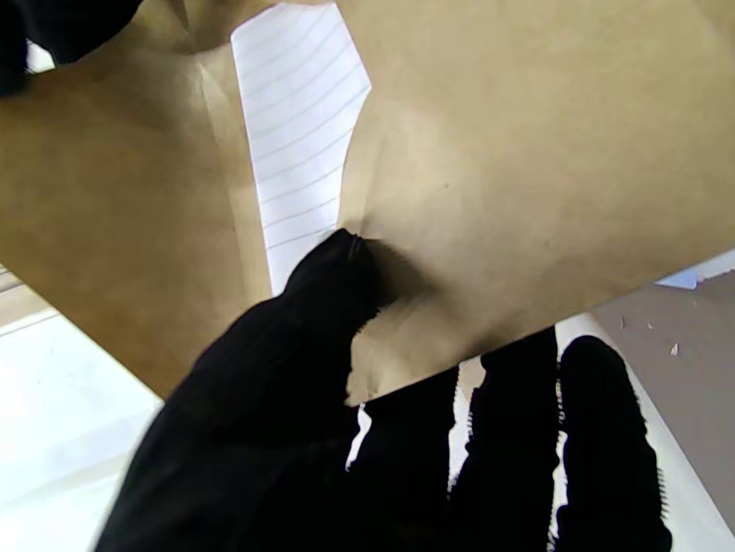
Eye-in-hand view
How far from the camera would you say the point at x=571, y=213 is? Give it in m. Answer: 0.103 metres
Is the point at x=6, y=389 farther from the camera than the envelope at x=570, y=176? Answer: yep
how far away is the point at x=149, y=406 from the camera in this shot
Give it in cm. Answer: 50.0 centimetres
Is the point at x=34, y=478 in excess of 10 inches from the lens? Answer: yep
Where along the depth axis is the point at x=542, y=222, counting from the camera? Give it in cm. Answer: 10.5 centimetres
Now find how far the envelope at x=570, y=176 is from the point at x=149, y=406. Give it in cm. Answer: 53.1 centimetres
